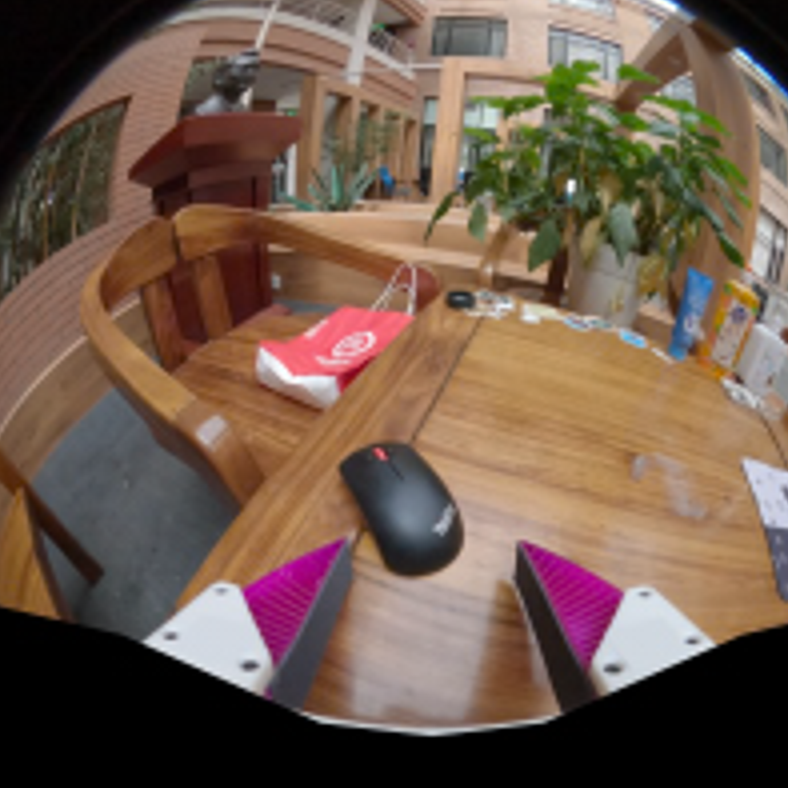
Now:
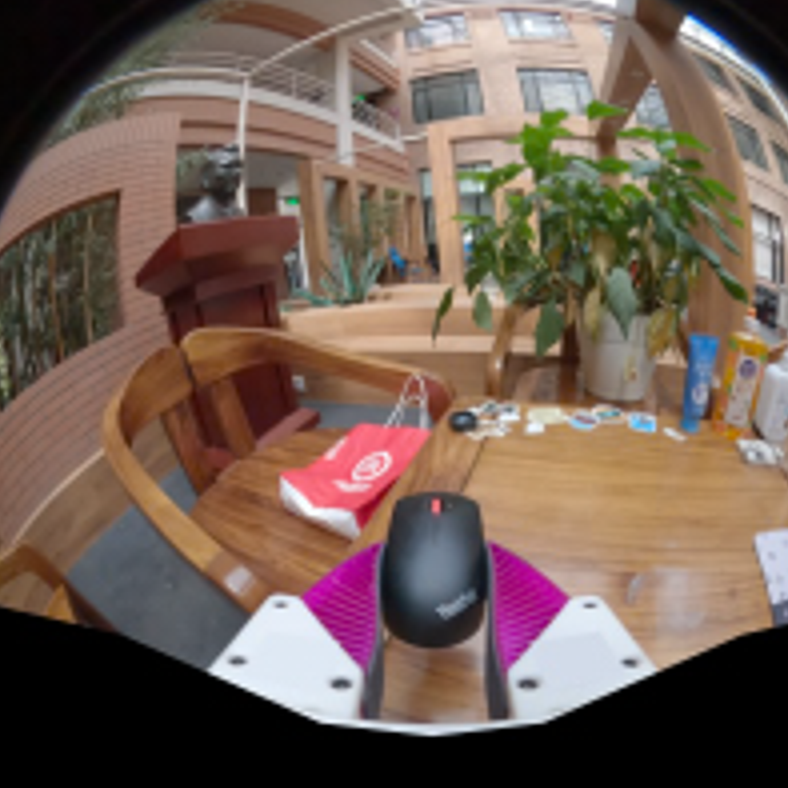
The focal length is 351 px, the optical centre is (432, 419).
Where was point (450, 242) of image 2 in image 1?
[445, 167]
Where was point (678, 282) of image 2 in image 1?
[676, 236]
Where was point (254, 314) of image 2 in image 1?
[242, 205]
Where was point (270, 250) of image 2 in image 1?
[267, 146]
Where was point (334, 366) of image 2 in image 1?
[324, 249]
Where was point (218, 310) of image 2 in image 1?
[207, 198]
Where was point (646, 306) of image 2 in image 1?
[641, 248]
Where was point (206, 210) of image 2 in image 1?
[213, 105]
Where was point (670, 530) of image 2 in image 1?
[664, 426]
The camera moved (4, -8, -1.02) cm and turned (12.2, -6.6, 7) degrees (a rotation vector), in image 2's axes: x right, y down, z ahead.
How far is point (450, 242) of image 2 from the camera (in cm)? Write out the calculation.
In image 1: (445, 167)
Lens distortion: too large to triangulate
Depth by eye ≈ 432.1 cm
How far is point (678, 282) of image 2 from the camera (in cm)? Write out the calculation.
In image 1: (676, 236)
Lens distortion: too large to triangulate
Depth by eye ≈ 72.7 cm
